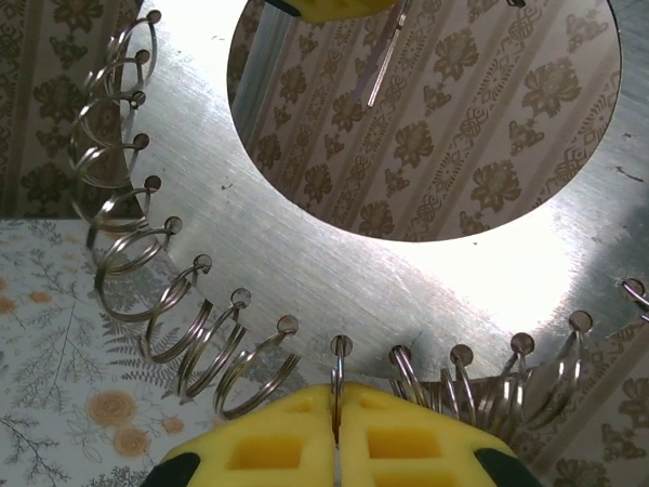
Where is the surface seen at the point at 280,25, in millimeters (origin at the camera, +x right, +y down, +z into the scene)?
(-82, -408, 785)

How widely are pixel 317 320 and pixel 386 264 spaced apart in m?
0.018

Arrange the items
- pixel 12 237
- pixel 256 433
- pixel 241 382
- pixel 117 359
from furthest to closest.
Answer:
pixel 12 237 → pixel 241 382 → pixel 117 359 → pixel 256 433

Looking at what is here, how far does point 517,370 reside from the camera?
77 mm

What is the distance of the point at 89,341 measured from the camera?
17.51 inches

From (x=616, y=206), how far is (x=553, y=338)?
0.093ft

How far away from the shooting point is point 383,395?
0.082 metres

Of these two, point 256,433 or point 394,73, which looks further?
point 394,73

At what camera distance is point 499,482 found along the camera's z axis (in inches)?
2.17

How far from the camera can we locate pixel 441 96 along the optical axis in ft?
2.015

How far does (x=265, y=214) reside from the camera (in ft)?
0.292

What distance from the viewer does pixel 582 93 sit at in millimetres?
504

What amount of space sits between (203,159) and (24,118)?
2.190 feet

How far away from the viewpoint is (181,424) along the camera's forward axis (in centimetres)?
40.0

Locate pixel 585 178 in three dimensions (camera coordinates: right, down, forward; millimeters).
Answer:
(51, -13, 81)

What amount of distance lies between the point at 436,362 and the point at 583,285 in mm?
31

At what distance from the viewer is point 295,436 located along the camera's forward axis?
0.070m

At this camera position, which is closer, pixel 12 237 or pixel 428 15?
pixel 12 237

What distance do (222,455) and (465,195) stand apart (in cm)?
58.7

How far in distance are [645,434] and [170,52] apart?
0.616 metres

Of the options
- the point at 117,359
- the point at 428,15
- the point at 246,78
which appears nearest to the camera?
the point at 117,359

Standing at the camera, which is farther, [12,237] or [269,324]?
[12,237]

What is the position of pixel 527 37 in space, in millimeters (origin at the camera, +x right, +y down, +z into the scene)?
(263, -268, 539)
